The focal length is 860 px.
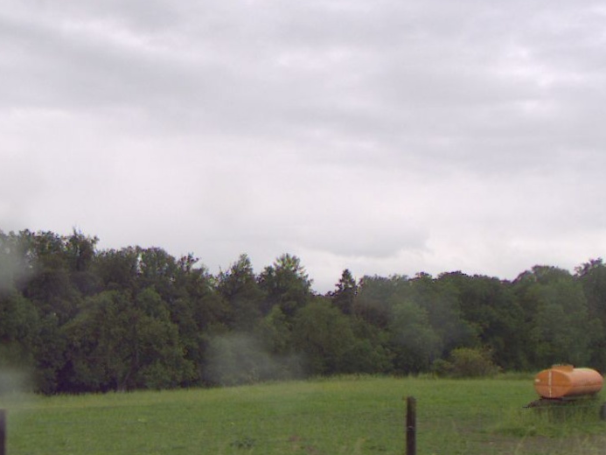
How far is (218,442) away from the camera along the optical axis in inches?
639

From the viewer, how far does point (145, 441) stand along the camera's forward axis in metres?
16.0

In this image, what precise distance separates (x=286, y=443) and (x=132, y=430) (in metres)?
3.78

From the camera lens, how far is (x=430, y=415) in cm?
2502

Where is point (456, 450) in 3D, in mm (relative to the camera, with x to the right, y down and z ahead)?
(2675, 3837, 16083)

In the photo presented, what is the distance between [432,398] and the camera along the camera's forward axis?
29.7 meters

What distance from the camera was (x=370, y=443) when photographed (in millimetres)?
16725

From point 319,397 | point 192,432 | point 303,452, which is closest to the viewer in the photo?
point 303,452

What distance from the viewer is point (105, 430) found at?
18214mm

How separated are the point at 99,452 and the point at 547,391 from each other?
12858 mm

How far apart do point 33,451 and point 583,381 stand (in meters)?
15.0

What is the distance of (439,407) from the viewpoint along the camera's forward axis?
89.6 ft

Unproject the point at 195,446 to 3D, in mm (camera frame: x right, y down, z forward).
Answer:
(-1940, 3853, 15563)

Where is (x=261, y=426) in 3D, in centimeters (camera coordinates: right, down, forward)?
(-92, 434, 1962)

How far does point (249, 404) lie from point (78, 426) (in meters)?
7.90

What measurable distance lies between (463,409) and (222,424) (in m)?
9.76

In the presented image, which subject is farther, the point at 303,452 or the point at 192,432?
the point at 192,432

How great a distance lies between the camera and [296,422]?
66.8 ft

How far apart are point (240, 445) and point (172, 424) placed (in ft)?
13.7

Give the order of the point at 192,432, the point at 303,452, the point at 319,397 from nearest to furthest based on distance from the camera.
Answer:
the point at 303,452 < the point at 192,432 < the point at 319,397

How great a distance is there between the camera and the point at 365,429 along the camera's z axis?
62.7 ft
